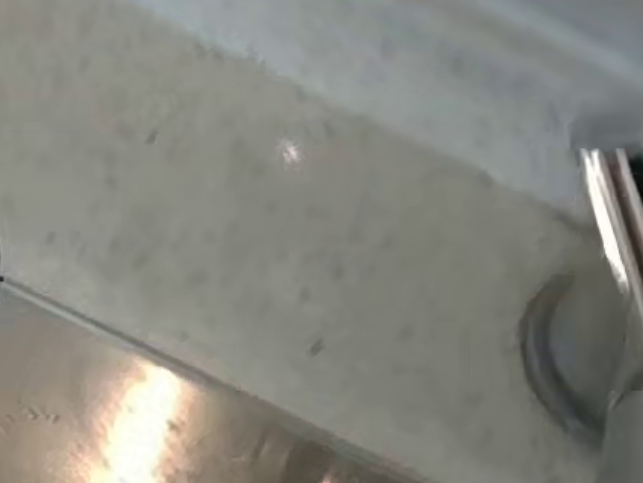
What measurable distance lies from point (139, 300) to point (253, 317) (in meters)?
0.029

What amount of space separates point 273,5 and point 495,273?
0.096 metres

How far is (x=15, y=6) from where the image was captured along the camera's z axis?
277mm

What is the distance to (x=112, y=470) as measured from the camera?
0.953 feet

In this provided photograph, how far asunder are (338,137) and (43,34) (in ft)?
0.289

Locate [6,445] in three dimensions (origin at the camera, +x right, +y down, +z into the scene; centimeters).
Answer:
(-10.1, 6.5, 30.6)

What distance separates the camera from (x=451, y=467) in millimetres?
247

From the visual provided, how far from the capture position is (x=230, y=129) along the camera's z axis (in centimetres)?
27.8

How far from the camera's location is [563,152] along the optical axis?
0.919 ft

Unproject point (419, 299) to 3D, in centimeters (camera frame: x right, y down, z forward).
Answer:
(2.5, 1.6, 26.7)

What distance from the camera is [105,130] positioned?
26.6cm

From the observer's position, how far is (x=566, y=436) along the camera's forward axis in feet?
0.840

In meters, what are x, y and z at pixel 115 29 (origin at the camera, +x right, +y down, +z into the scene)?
(-0.060, -0.061, 0.284)

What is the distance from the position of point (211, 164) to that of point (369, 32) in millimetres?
56

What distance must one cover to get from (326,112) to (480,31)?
2.03 inches

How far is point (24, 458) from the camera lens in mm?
305

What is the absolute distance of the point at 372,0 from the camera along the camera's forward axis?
0.871ft

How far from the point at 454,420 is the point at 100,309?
0.307 ft
